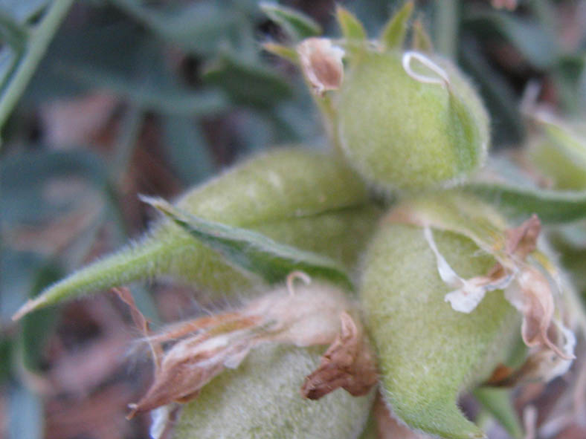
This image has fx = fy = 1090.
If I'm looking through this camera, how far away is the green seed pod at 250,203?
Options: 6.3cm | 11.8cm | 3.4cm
6.3cm
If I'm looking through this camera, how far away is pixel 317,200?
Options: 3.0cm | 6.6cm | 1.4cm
6.6cm
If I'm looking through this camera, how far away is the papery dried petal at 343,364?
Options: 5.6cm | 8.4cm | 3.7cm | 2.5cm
5.6cm
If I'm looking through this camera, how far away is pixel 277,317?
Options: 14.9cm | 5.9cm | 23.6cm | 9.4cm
5.9cm
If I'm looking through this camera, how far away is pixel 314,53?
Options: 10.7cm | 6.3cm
6.3cm
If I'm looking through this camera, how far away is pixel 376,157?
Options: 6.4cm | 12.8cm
6.4cm
